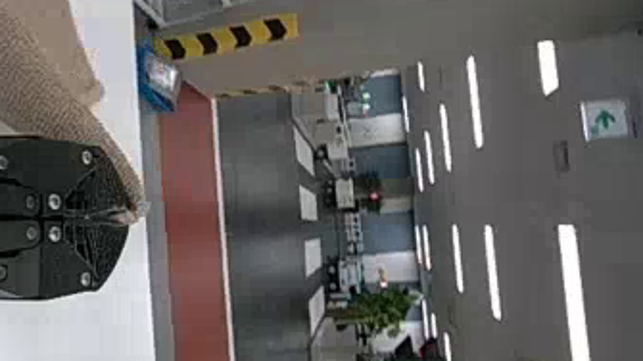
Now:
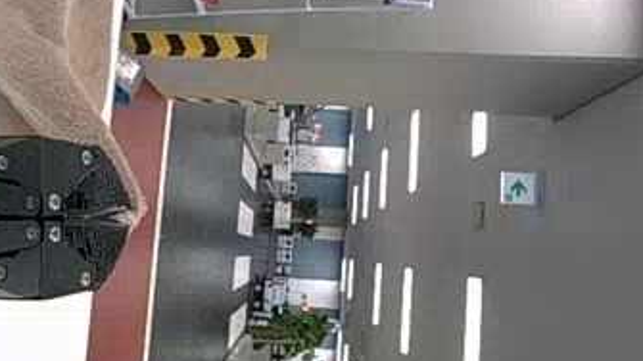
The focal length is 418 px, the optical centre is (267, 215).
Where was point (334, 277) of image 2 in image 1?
[409, 248]
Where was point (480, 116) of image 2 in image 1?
[546, 47]
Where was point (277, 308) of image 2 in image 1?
[354, 287]
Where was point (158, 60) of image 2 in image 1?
[193, 61]
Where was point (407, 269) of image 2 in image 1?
[487, 228]
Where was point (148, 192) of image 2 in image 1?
[207, 193]
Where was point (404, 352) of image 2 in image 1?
[496, 317]
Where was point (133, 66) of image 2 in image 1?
[170, 72]
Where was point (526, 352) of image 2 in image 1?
[642, 300]
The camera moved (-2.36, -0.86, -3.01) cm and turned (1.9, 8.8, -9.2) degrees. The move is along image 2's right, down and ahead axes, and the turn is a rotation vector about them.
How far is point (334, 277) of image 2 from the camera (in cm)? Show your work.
Same point in image 1: (409, 248)
Lens distortion: small
Corrected for the turn = (409, 248) rotated by (-1.9, -8.8, 9.2) degrees = (333, 277)
Parallax in x = 333 − 334 = -1 px, too small to triangulate
Depth by eye ≈ 1085.8 cm
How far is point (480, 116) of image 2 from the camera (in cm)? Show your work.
Same point in image 1: (546, 47)
Lens distortion: small
Corrected for the turn = (546, 47) rotated by (-1.9, -8.8, 9.2) degrees = (478, 114)
Parallax in x = 478 − 480 = -2 px, too small to triangulate
Depth by eye ≈ 402.9 cm
